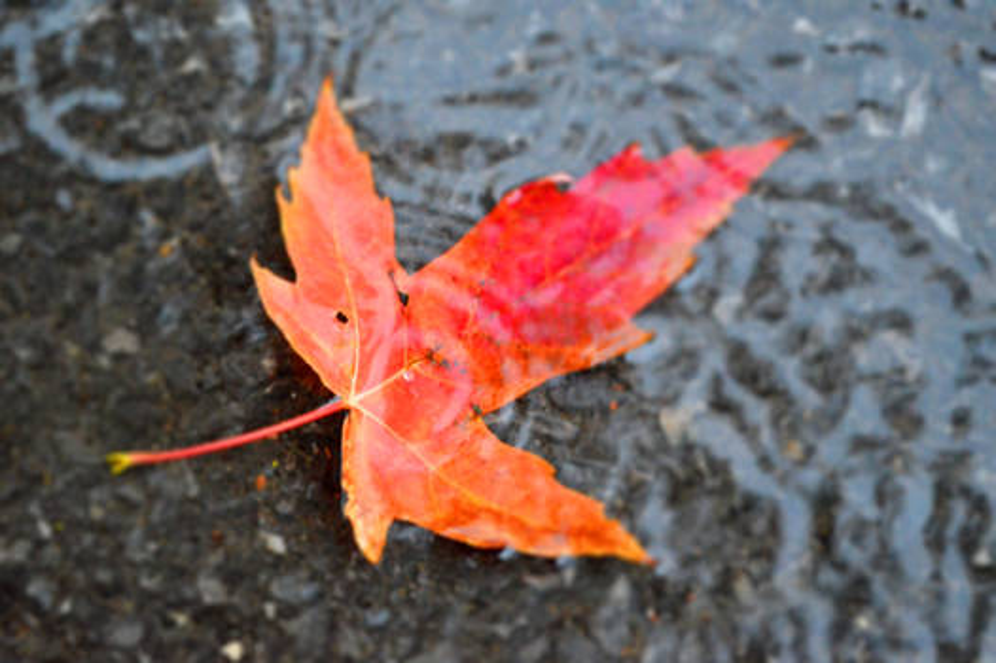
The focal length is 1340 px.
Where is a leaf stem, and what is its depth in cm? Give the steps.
Pixel: (220, 444)
Edge pixels: (110, 468), (347, 406)
Size in pixels = sqrt((347 - 110)^2 + (468 - 406)^2) = 245 px
Actual size ≈ 3.8 cm
Depth = focal length * actual size / size in pixels = 1340 * 3.8 / 245 = 20.8 cm
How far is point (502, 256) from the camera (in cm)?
20.6
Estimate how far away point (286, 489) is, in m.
0.22
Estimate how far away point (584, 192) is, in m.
0.21
